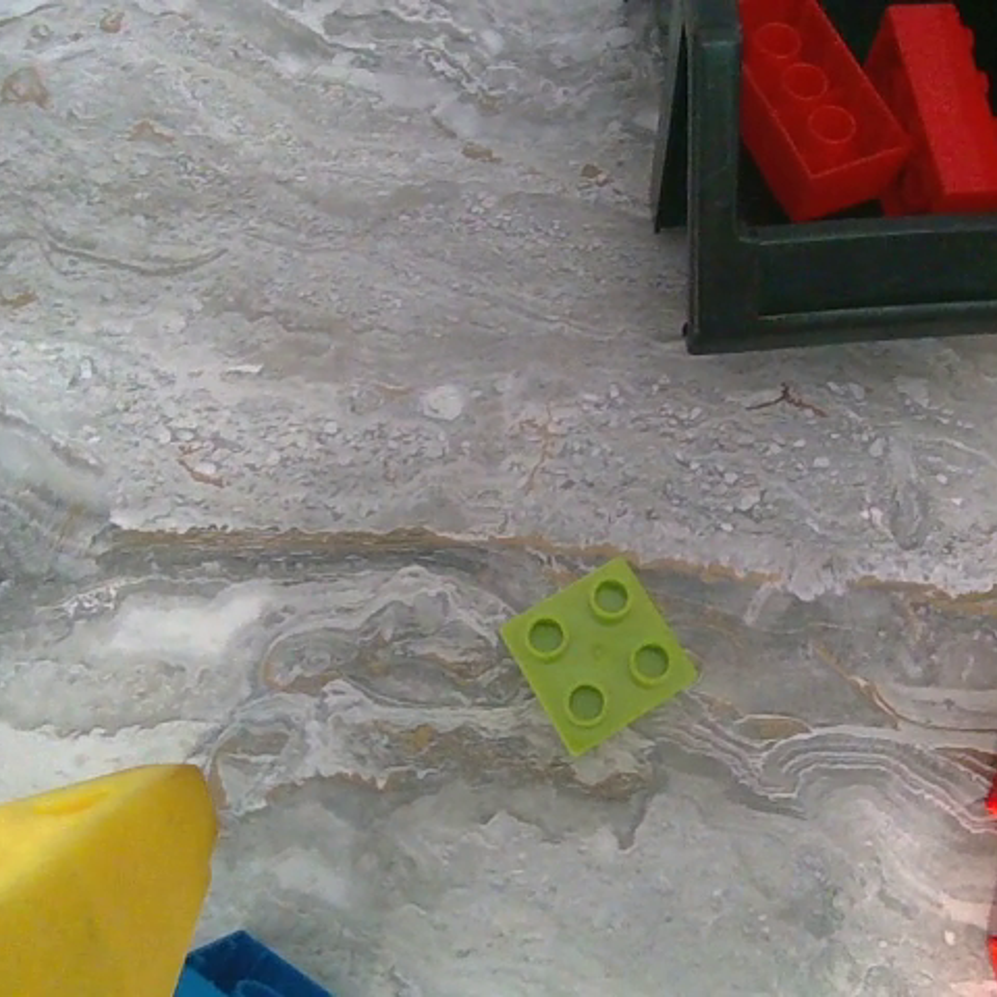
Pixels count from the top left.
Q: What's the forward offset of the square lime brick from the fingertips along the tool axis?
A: Approx. 74 mm.
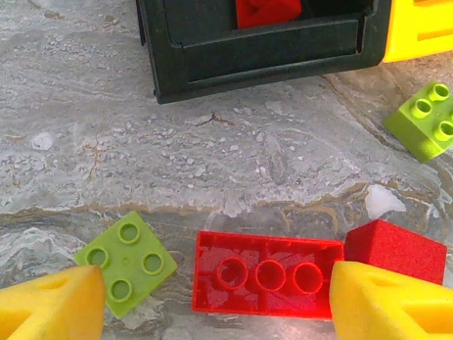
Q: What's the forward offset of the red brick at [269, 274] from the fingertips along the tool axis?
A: Approx. 55 mm.
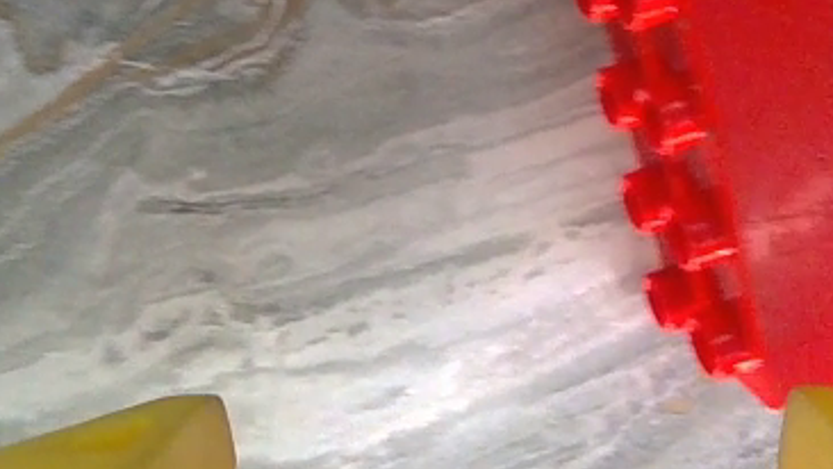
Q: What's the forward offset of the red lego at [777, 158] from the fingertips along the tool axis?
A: Approx. 26 mm.
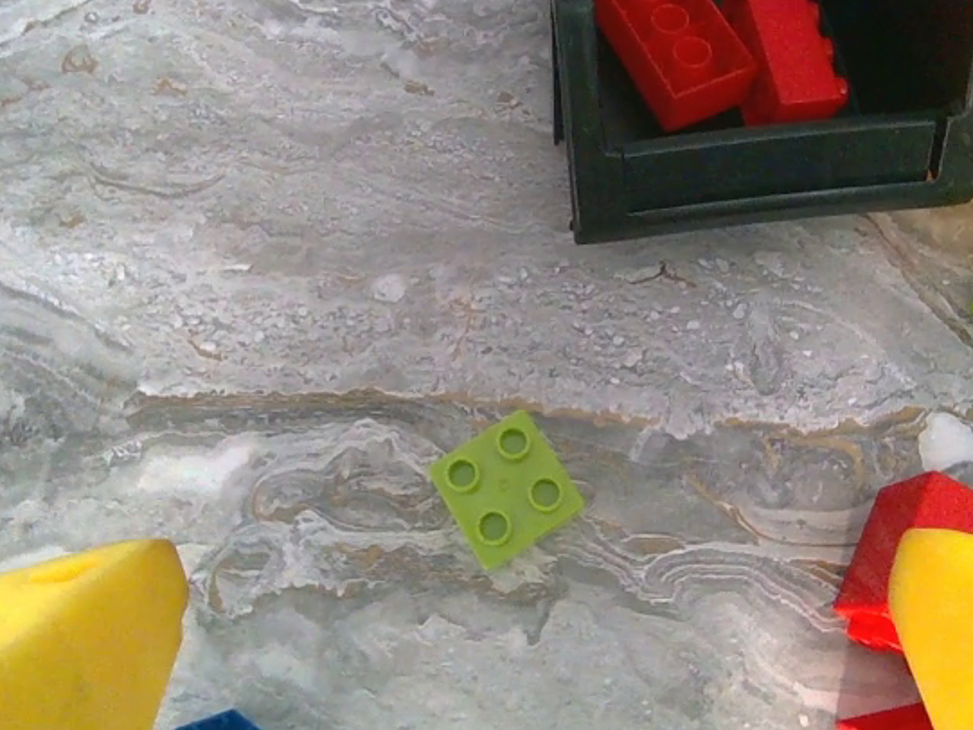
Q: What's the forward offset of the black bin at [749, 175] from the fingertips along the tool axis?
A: Approx. 132 mm.
